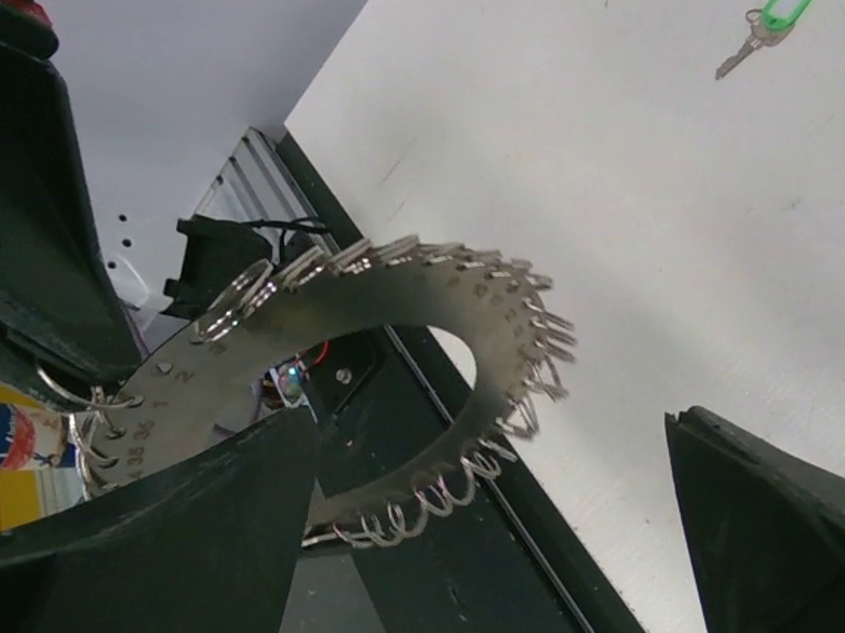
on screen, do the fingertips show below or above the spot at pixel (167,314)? below
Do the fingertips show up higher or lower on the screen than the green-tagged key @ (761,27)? lower
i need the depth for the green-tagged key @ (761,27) about 39.9 centimetres
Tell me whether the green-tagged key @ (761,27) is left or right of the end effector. right
